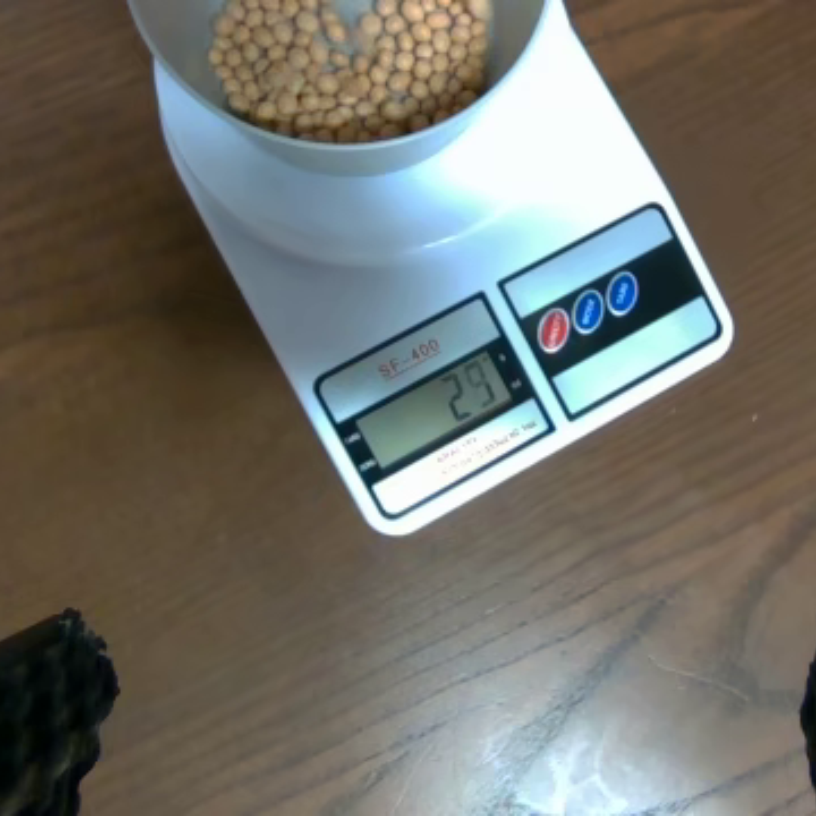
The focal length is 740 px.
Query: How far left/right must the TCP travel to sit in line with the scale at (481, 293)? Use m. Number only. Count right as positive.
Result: 0.006
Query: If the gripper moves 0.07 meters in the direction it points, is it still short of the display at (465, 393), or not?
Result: Yes.
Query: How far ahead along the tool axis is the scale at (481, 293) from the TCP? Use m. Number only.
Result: 0.179
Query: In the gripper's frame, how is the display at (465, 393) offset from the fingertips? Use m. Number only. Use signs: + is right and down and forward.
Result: [0.001, 0.036, 0.163]
